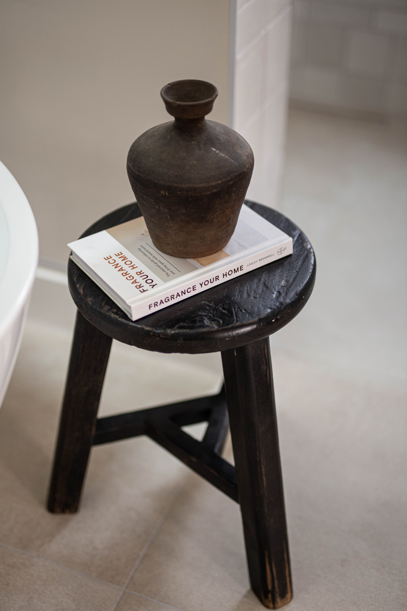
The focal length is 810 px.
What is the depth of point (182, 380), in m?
1.48
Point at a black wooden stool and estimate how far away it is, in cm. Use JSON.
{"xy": [243, 397], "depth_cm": 96.1}
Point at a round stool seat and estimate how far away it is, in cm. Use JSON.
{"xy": [212, 305], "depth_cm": 90.8}
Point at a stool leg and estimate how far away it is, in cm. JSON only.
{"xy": [79, 415], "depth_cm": 112.7}
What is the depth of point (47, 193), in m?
1.40
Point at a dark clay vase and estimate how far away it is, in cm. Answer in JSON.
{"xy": [190, 174], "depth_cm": 85.3}
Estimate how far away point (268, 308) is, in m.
0.90
